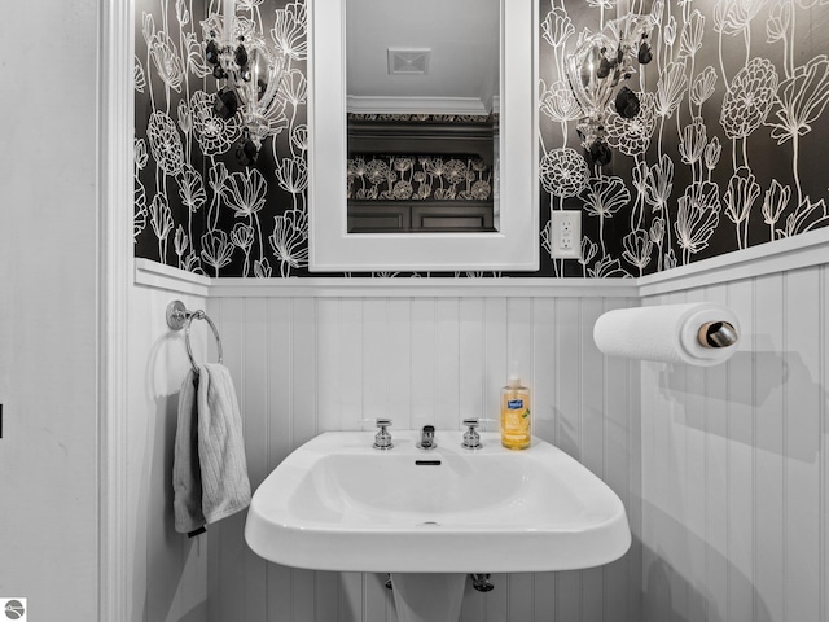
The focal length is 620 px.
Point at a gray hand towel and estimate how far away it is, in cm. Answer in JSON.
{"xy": [210, 451], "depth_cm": 116.2}
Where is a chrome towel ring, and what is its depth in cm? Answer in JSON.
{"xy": [185, 322], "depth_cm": 123.9}
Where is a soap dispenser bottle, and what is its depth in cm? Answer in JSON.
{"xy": [514, 412], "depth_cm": 126.8}
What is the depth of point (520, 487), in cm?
121.4
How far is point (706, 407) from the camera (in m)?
1.14
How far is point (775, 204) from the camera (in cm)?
96.8
